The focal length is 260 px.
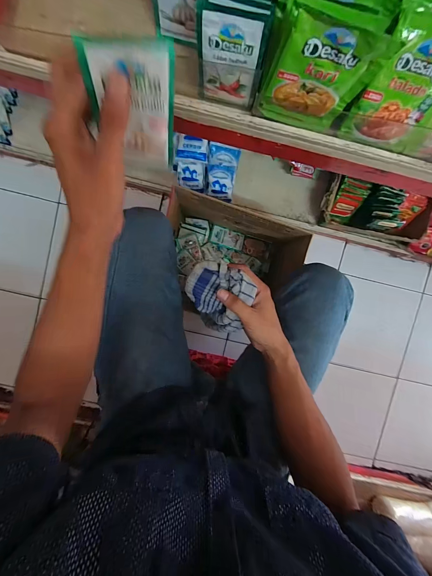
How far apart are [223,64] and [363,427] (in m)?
1.109

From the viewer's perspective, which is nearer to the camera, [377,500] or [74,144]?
[74,144]

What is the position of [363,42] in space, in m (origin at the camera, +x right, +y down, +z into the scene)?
(0.118, -0.197, 0.208)

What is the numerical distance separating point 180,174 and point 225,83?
1.384ft

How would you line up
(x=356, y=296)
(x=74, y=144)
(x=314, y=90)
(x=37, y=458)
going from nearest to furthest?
(x=74, y=144) → (x=37, y=458) → (x=314, y=90) → (x=356, y=296)

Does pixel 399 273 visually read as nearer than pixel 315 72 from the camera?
No

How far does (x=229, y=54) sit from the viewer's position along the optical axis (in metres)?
0.253

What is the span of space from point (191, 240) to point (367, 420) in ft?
2.878

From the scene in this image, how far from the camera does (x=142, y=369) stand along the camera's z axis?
415mm

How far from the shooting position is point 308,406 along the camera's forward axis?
15.34 inches

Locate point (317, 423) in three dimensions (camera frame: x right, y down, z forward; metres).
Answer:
(0.149, 0.199, 0.382)

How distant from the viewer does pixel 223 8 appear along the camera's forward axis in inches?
8.71

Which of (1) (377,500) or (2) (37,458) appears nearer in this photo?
(2) (37,458)

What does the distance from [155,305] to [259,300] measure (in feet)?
0.570

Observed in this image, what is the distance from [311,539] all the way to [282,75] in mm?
442

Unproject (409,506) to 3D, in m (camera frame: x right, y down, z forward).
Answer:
(0.582, 0.659, 0.782)

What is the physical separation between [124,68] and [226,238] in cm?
61.8

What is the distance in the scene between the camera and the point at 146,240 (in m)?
0.437

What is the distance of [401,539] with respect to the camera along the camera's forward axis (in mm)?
305

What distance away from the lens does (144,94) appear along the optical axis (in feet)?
0.667

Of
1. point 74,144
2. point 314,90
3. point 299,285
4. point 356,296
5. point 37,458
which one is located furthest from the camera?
point 356,296

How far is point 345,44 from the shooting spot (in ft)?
0.708

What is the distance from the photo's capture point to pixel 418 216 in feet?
2.256
